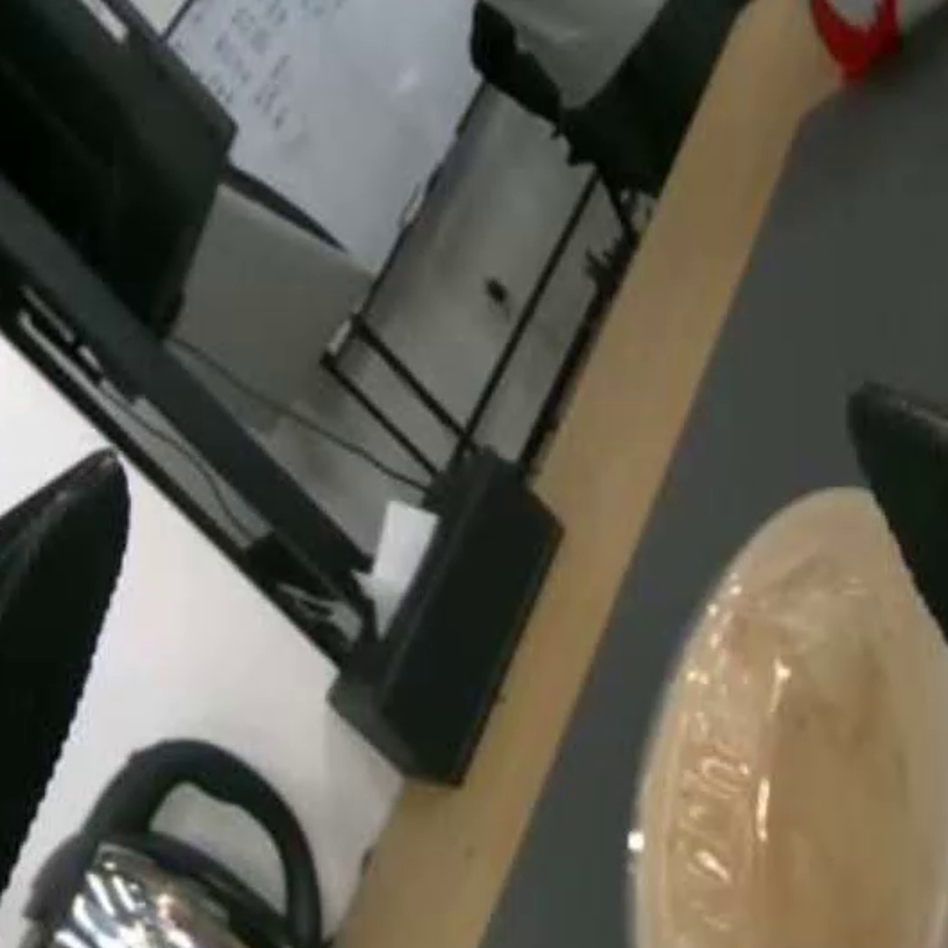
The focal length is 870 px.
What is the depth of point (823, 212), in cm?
67.8
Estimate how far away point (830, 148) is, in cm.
72.7
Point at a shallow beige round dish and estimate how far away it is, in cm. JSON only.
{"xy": [808, 830], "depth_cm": 35.3}
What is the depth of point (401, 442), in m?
3.023
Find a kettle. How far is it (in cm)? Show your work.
Location: (139, 916)
Edges: (42, 871), (315, 871)
Span in the image = 315 − 42 = 273 px
True span ≈ 20.0 cm
Distance from the camera = focal length × true span / span in the image = 870 × 20.0 / 273 = 63.7 cm
